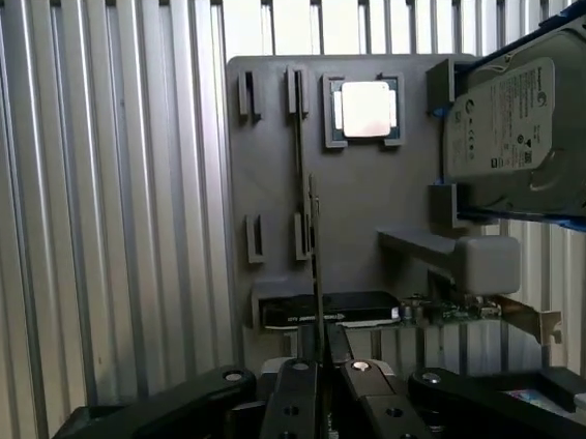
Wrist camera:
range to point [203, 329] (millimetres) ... 330
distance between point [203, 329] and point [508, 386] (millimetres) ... 265
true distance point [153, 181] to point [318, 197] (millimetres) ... 129
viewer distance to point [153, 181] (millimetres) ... 317
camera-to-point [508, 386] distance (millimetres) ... 348
